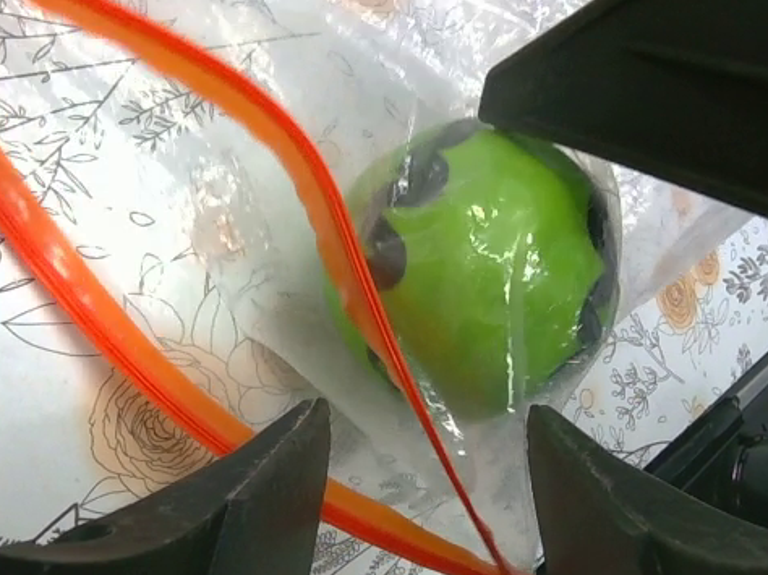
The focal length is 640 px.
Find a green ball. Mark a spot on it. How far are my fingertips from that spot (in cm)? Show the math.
Where the fingertips would meet: at (426, 419), depth ≈ 14.9 cm
Green ball: at (483, 224), depth ≈ 14.4 cm
Forward = object depth - fingertip depth = 14.4 - 14.9 = -0.5 cm
Right of the fingertips ≈ 1.3 cm
Down from the fingertips ≈ -4.5 cm
Distance = √(forward² + right² + down²) = √((-0.5)² + 1.3² + (-4.5)²) = 4.7 cm
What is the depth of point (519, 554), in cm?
23.8
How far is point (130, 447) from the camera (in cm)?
15.9
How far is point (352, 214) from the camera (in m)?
0.160
